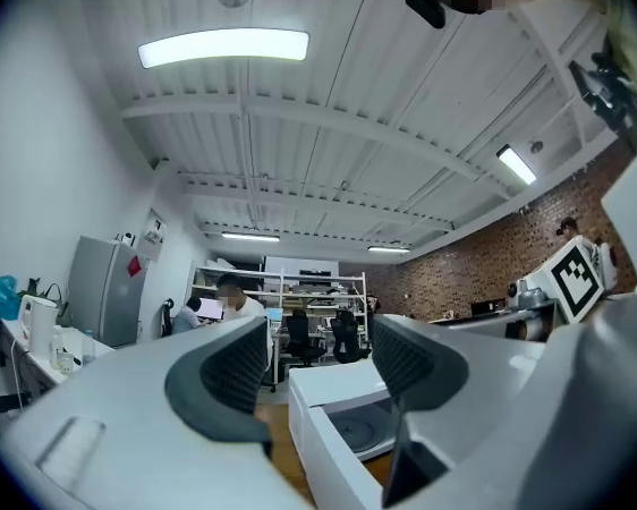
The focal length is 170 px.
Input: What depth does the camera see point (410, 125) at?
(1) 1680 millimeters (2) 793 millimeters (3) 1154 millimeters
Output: (1) 1680 millimeters
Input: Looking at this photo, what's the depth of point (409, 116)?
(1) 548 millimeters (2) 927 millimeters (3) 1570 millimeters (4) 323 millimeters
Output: (3) 1570 millimeters
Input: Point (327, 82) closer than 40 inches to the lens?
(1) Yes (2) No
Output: (2) No
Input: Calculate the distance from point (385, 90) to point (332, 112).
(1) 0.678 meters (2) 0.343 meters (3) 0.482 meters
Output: (1) 0.678 meters
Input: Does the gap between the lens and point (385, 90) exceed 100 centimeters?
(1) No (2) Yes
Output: (2) Yes
